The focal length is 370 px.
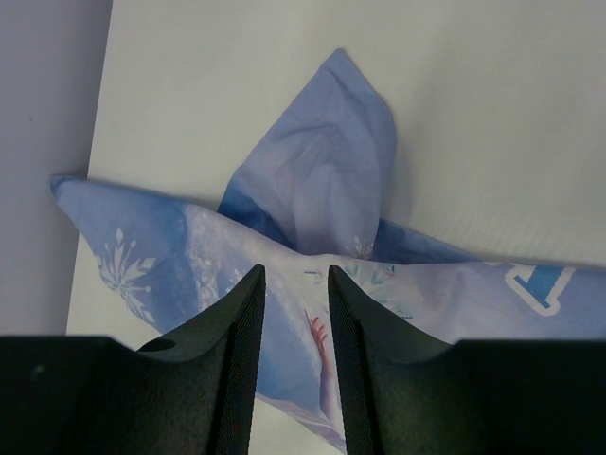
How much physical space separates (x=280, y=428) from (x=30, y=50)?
0.47 meters

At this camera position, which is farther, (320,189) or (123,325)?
(123,325)

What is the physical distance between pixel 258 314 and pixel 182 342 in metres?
0.05

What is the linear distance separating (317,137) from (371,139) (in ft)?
0.15

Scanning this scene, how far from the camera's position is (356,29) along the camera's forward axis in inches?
10.87

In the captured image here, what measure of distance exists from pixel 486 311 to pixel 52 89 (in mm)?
497

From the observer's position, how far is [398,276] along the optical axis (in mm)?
248

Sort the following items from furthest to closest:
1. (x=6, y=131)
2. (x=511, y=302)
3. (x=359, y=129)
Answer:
(x=6, y=131) > (x=359, y=129) > (x=511, y=302)

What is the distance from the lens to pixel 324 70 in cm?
29.1

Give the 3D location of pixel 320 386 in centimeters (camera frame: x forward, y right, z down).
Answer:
(31.5, 1.4, 13.3)

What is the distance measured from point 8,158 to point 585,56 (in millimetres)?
538

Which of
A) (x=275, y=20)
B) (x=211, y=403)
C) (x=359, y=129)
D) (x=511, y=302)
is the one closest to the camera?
(x=211, y=403)

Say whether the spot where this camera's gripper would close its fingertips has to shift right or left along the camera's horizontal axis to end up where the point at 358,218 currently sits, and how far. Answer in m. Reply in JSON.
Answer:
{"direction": "right", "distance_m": 0.040}

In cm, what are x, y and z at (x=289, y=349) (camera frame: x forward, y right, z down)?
(31.7, -1.3, 10.2)

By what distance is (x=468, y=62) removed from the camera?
9.55 inches

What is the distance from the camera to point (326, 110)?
0.29m

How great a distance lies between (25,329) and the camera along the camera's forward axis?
0.52 metres

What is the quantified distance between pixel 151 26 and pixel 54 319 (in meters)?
0.44

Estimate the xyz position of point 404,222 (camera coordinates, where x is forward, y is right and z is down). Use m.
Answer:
(0.276, 0.075, -0.005)

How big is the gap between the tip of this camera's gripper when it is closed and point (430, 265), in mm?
142

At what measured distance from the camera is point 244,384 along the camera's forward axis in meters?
0.09

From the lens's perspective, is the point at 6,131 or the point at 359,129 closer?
the point at 359,129

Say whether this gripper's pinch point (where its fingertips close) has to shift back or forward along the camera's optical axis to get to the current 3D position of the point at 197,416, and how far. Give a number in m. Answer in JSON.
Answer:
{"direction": "back", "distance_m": 0.090}

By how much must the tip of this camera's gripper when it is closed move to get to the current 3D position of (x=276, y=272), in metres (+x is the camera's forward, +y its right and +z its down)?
(0.131, -0.017, 0.014)

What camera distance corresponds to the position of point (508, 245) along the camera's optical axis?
24.3 centimetres

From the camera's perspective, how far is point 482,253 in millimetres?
251
